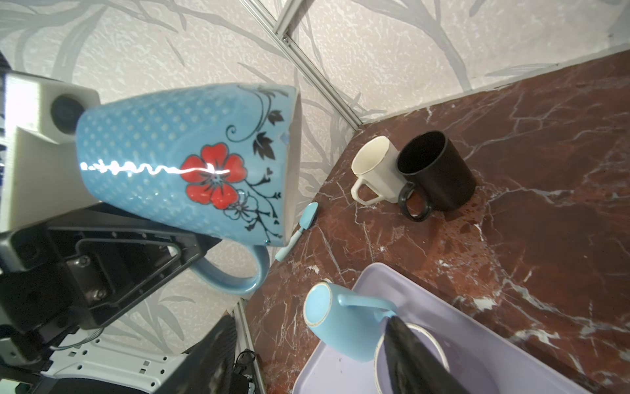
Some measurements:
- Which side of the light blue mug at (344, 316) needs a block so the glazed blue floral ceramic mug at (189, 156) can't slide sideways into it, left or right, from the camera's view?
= left
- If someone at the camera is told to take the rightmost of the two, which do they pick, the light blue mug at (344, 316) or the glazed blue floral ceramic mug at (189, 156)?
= the light blue mug
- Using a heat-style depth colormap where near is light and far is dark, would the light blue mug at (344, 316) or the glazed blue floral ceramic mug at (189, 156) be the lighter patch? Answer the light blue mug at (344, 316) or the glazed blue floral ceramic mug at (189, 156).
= the glazed blue floral ceramic mug
